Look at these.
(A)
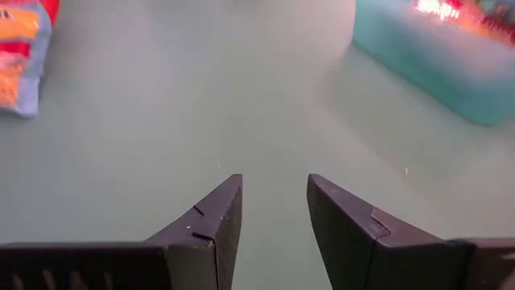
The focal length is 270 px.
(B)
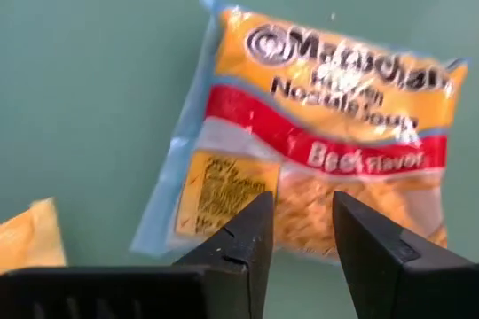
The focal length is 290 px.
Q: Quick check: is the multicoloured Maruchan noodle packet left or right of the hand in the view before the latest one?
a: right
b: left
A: b
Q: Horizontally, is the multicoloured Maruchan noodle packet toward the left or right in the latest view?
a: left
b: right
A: b
